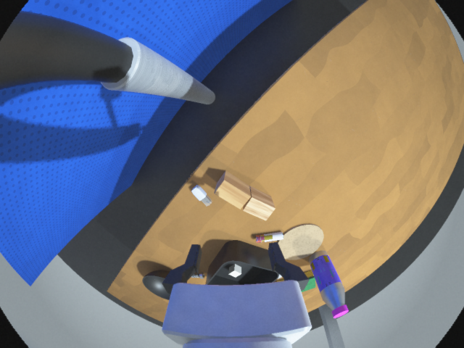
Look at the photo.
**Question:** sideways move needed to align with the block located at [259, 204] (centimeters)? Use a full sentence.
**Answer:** The left/right displacement of the block located at [259, 204] relative to the tool tip is 3.5 centimeters right.

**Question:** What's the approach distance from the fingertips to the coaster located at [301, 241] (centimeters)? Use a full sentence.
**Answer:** Looking down the gripper's axis, the fingertips are behind the coaster located at [301, 241] by 11.4 centimeters.

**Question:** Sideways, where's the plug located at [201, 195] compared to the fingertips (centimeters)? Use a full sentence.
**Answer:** Measured left/right from the fingertips, the plug located at [201, 195] sits 4.9 centimeters left.

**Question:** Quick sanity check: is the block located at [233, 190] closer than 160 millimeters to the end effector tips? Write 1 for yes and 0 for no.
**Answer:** 1

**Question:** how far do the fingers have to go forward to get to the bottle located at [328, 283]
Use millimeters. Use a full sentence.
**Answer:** The gripper's remaining advance to be level with the bottle located at [328, 283] is 29 millimeters.

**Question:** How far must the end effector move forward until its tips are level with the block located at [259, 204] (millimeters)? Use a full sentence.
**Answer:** Along where the gripper points, the separation between its tips and the block located at [259, 204] is 86 millimeters.

